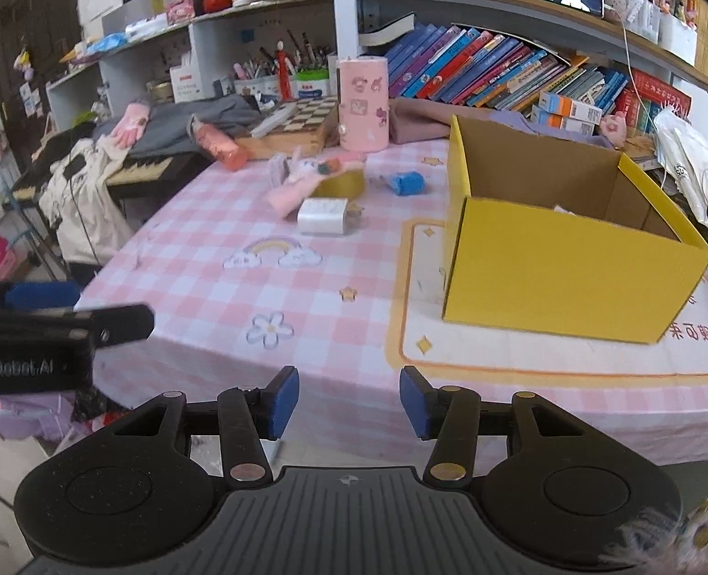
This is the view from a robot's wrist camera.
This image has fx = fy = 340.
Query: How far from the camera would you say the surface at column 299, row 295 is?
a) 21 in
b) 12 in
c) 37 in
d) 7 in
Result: b
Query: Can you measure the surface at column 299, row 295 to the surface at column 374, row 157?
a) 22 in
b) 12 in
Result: b
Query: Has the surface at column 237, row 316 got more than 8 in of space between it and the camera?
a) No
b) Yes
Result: b
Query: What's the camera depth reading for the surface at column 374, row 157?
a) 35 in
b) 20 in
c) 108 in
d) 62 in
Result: b
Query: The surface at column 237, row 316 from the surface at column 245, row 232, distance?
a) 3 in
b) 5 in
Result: b
